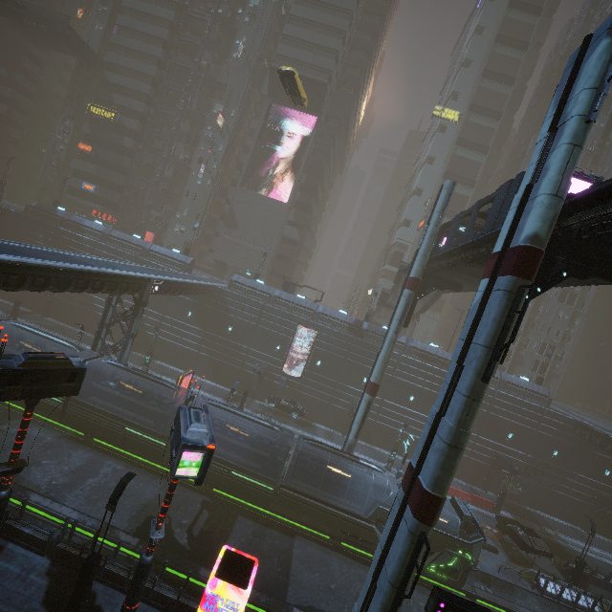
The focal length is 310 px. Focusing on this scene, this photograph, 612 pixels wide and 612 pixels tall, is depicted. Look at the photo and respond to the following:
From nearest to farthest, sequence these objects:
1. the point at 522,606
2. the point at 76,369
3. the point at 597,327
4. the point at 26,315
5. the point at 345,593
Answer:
1. the point at 76,369
2. the point at 345,593
3. the point at 522,606
4. the point at 26,315
5. the point at 597,327

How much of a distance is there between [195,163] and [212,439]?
52642 millimetres

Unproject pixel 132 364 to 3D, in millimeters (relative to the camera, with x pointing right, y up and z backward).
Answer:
(-20525, -6955, -36188)

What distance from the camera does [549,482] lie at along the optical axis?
3644 centimetres

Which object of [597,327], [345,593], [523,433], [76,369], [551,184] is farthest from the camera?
[597,327]

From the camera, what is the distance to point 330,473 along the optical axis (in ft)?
74.2

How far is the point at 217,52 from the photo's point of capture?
52594 mm

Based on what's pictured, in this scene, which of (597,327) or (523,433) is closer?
(523,433)

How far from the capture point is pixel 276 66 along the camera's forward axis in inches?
1810

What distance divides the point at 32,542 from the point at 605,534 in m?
55.3

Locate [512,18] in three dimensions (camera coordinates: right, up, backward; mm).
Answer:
(34682, 48362, -51500)

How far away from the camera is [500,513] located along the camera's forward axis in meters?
32.9

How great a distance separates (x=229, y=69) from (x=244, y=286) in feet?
128

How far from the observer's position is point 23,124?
56.8 m

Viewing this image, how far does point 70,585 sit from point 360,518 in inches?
630

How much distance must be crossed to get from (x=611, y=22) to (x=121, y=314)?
31.9m

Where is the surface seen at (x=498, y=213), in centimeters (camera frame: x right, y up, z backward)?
(1000, 479, -1588)

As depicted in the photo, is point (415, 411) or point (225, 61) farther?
point (225, 61)

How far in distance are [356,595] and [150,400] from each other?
18408 mm

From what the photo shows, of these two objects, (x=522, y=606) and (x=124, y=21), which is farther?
(x=124, y=21)

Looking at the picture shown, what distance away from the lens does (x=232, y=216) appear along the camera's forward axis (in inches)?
1972

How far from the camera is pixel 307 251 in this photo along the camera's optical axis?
2569 inches

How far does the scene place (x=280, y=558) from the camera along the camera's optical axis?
63.2 feet
